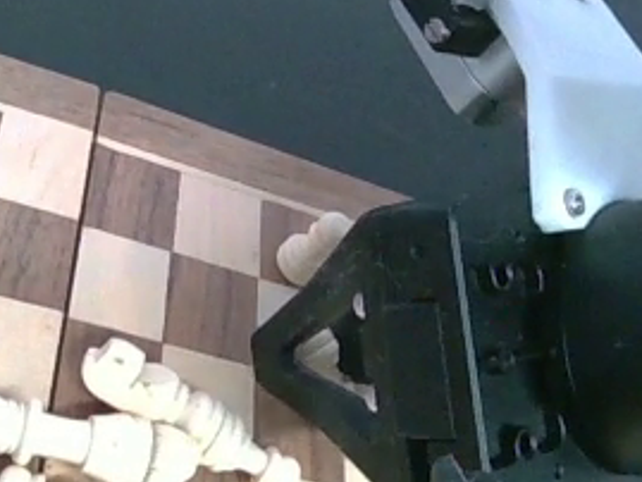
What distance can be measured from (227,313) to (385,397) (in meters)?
0.09

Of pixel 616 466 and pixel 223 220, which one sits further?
pixel 223 220

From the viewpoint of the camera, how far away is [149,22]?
360 millimetres

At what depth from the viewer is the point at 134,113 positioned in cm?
29.9

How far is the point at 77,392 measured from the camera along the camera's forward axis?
24.2 centimetres

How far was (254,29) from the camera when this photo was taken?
39.0 cm

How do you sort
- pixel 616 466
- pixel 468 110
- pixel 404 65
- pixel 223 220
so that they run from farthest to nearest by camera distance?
1. pixel 404 65
2. pixel 223 220
3. pixel 468 110
4. pixel 616 466

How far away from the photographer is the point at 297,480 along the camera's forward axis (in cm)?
25.7

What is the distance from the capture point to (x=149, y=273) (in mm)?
272

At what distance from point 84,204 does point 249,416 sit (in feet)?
0.26

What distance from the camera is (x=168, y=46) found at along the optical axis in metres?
0.36

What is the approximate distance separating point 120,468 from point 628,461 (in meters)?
0.11

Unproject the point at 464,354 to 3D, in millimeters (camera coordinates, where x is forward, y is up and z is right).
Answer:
(180, -21, 26)

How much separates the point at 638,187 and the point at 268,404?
11.9 centimetres

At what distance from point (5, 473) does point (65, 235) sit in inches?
2.97

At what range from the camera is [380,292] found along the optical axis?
0.652 feet

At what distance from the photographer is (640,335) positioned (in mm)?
177

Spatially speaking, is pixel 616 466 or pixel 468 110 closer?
pixel 616 466

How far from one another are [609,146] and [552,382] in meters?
0.05

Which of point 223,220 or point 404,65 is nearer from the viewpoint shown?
point 223,220

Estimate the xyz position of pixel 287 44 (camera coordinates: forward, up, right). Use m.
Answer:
(0.397, 0.084, -0.015)

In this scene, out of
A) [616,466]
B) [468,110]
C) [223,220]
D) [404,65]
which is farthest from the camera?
[404,65]

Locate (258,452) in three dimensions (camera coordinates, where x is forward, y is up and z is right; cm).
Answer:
(25.1, -5.6, -1.7)
